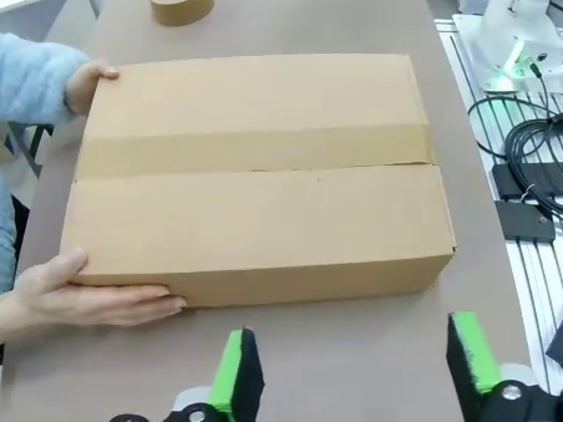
1. From where this photo was taken, how far away is point (x=285, y=194) (cm)?
40.8 cm
2. What depth does the camera see the box at pixel (x=260, y=174) at (cm)?
41.9 cm
3. What's the spatial distance between the box at pixel (x=260, y=174) and point (x=285, y=194) (cm)?
3.2 cm
4. Tell me the distance from the viewpoint to point (x=522, y=39). I need it in cm.
71.0 cm
5. does point (x=495, y=189) sit further than 40 cm away from the lens
True or false?
True
6. What distance separates point (x=520, y=182) from the camera (cm)?
65.7 cm
7. How far is point (x=522, y=39) away from point (x=350, y=369) (cm)?
67.2 cm
